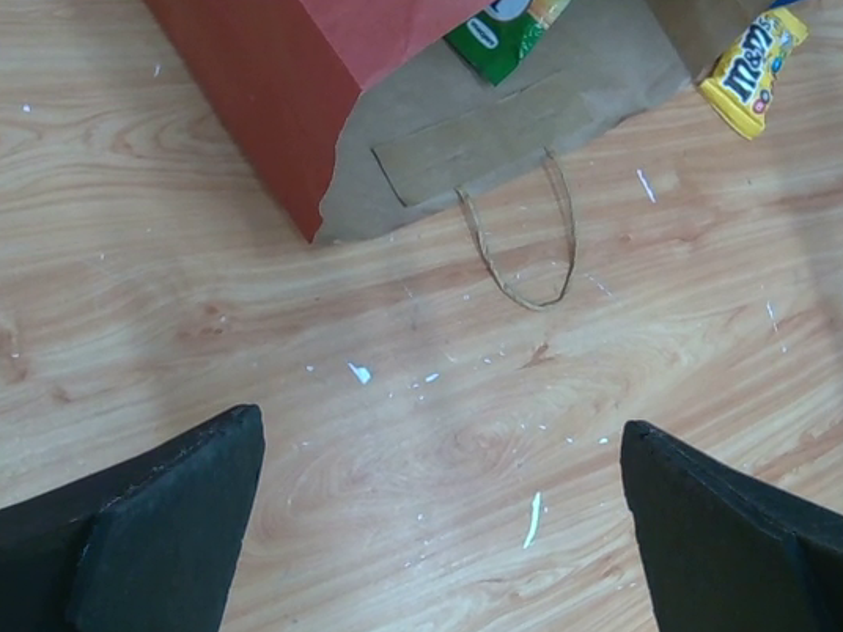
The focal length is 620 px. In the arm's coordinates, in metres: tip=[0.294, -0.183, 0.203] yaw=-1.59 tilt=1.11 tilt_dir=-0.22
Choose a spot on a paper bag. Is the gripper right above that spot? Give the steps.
Paper bag: at (323, 65)
Spot straight below the gripper: (302, 448)
Gap right in the picture ≈ -0.028 m (measured in the arm's xy plane; from this camera angle, the point appears right of the landing spot)
Gap up in the picture ≈ 0.116 m
Picture right, in the arm's axes = (cos(yaw), sin(yaw)) = (cos(-1.59), sin(-1.59)) = (-0.019, -1.000)
Picture up, in the arm's axes = (-sin(yaw), cos(yaw)) = (1.000, -0.019)
Move = gap right · picture right + gap up · picture up = -0.028 · (-0.019, -1.000) + 0.116 · (1.000, -0.019) = (0.117, 0.026) m
New position = tip + move = (0.294, -0.183) + (0.117, 0.026) = (0.411, -0.157) m
Length of the move = √(0.117² + 0.026²) = 0.120 m
Lined up (within 0.02 m)? 0.120 ≥ 0.02, so no
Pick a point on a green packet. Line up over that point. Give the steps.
Green packet: at (493, 41)
Spot straight below the gripper: (302, 448)
Gap right in the picture ≈ 0.097 m
Gap up in the picture ≈ 0.259 m
Picture right, in the arm's axes = (cos(yaw), sin(yaw)) = (cos(-1.59), sin(-1.59)) = (-0.019, -1.000)
Picture up, in the arm's axes = (-sin(yaw), cos(yaw)) = (1.000, -0.019)
Move = gap right · picture right + gap up · picture up = 0.097 · (-0.019, -1.000) + 0.259 · (1.000, -0.019) = (0.257, -0.102) m
New position = tip + move = (0.294, -0.183) + (0.257, -0.102) = (0.551, -0.285) m
Length of the move = √(0.257² + (-0.102)²) = 0.277 m
Lined up before moving (within 0.02 m)? 0.277 ≥ 0.02, so no
